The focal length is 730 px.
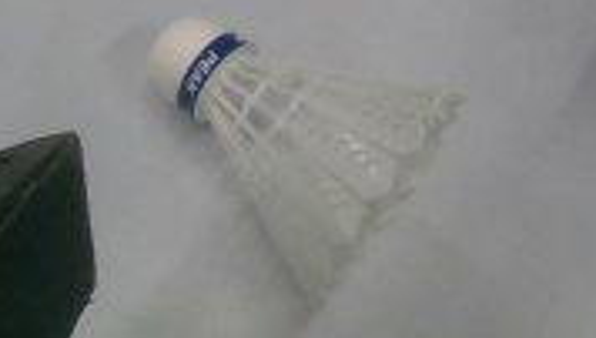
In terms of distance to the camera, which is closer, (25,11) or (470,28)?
(25,11)

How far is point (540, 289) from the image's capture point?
230 millimetres

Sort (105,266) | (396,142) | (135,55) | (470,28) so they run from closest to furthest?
1. (396,142)
2. (105,266)
3. (135,55)
4. (470,28)

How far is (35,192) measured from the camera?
0.271 ft

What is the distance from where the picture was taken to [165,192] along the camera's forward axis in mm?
197

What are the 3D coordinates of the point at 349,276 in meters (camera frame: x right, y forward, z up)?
(0.015, 0.207, -0.030)

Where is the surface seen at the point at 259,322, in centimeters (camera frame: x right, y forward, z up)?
(-1.0, 19.4, -4.0)

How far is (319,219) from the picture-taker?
0.164 m

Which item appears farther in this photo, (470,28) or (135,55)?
(470,28)

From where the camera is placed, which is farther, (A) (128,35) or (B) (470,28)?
(B) (470,28)

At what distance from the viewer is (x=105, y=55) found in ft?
0.667

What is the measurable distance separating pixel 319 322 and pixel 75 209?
0.118 m

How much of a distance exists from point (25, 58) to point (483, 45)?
15.3 centimetres

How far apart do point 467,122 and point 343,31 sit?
0.168ft

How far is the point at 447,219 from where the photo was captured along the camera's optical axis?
0.226 metres

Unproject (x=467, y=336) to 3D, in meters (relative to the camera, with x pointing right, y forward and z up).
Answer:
(0.050, 0.215, -0.049)

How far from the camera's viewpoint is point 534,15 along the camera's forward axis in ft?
0.885

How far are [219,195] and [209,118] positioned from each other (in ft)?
0.077

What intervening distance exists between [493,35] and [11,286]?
21.6 centimetres

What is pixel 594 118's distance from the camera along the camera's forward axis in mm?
263

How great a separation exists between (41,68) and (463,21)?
14.4 cm

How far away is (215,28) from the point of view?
0.191 m

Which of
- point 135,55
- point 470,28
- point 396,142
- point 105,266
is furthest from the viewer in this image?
point 470,28
